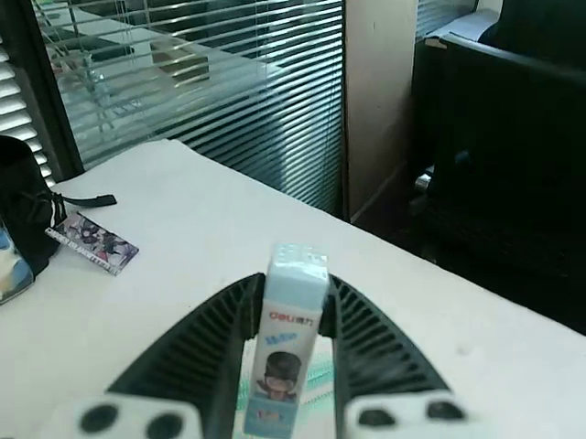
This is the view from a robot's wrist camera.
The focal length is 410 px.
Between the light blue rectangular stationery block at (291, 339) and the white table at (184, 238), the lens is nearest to the light blue rectangular stationery block.
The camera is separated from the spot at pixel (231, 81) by 900 mm.
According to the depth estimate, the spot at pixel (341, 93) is 1088 mm from the camera.
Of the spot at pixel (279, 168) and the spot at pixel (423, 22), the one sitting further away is the spot at pixel (423, 22).
